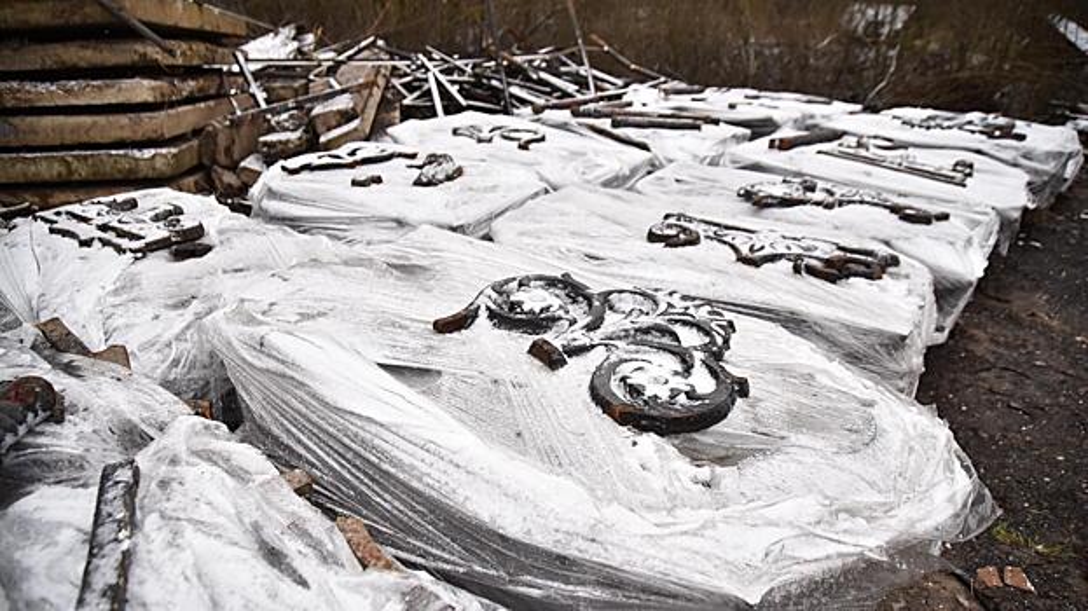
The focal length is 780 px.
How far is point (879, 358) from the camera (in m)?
1.628
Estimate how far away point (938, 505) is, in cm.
115.9
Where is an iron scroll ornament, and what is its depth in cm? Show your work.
Location: (633, 337)
Opposite edges: (479, 295), (744, 393)
Size in pixels = sqrt((744 - 479)**2 + (393 - 295)**2) = 283 px
Real size ~ 52.0 cm
Depth = focal length * real size / size in pixels = 780 * 52.0 / 283 = 143.3 cm
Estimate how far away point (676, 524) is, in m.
1.040
